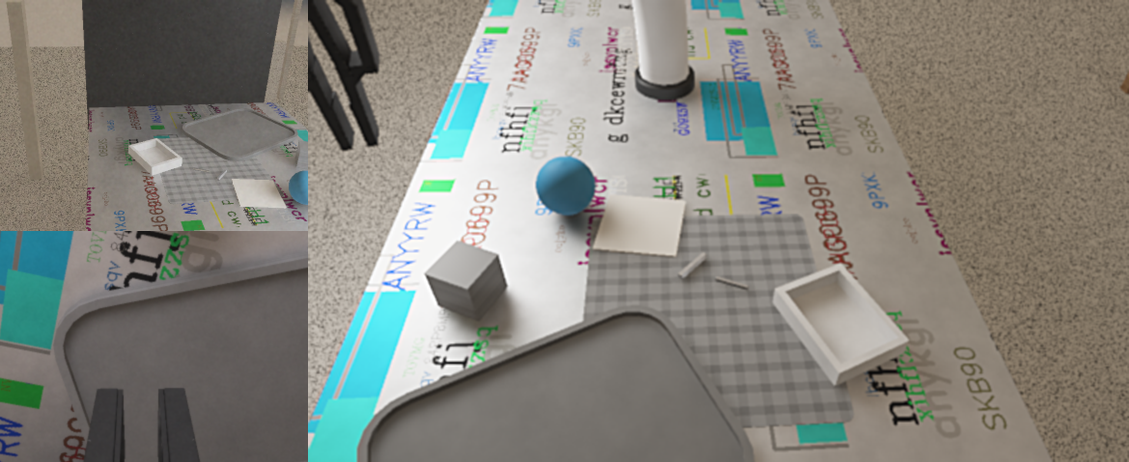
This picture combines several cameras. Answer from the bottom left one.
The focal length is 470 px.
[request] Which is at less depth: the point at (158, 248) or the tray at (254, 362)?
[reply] That's the point at (158, 248).
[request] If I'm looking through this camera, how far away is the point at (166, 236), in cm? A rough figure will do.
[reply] Roughly 33 cm.
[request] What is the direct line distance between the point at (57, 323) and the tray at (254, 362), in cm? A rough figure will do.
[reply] roughly 16 cm
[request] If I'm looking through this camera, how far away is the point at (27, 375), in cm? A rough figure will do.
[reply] It's 39 cm away.
